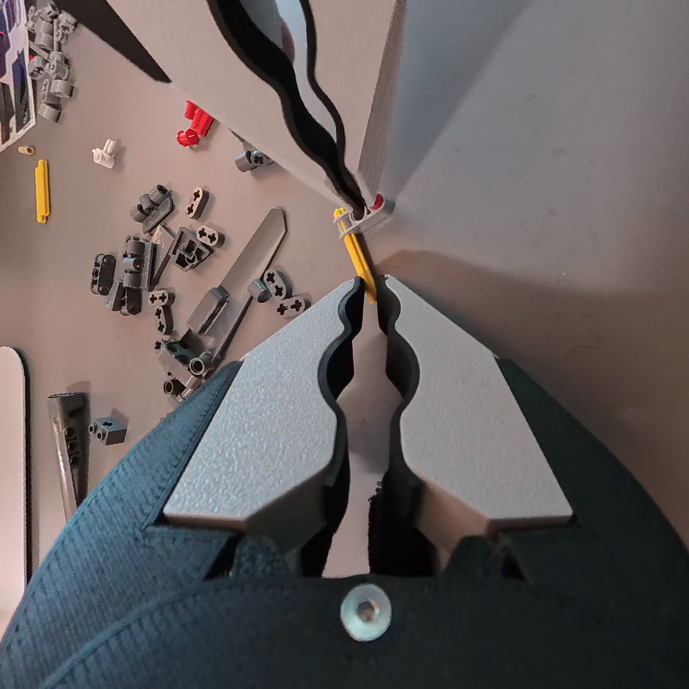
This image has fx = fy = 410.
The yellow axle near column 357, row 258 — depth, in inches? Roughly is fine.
6 inches.

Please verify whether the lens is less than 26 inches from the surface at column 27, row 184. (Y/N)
Y.

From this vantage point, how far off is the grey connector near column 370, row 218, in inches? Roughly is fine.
6 inches.

